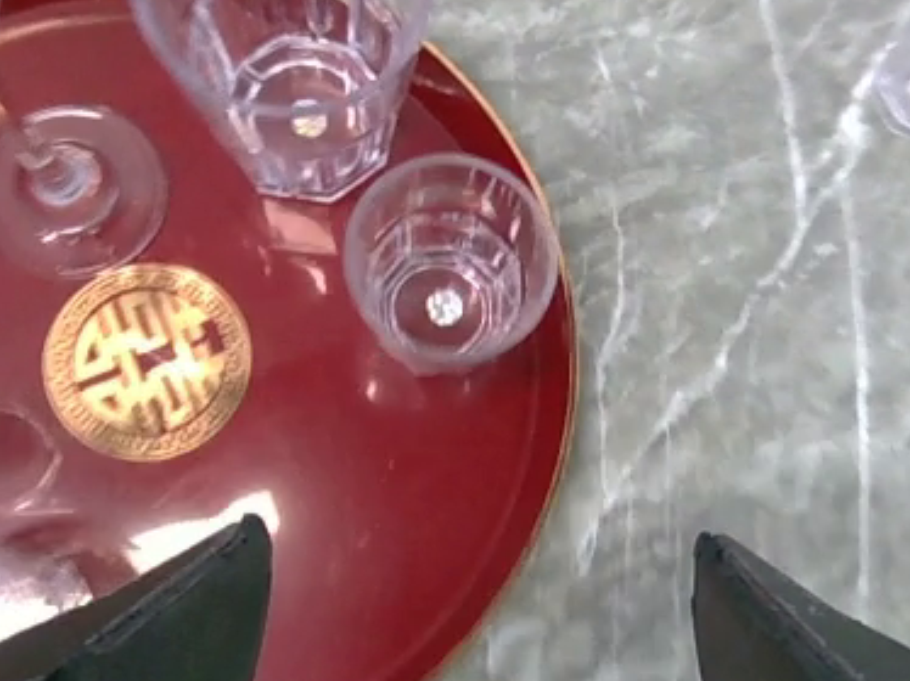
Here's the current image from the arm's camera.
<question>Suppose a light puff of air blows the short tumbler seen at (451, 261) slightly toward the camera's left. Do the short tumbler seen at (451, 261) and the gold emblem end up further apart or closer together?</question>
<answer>Closer together.</answer>
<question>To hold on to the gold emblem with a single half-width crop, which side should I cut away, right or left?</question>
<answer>Right.</answer>
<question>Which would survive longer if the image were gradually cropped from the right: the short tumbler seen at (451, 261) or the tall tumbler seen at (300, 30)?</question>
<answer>The tall tumbler.</answer>
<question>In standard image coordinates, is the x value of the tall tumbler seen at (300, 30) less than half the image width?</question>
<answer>Yes.</answer>
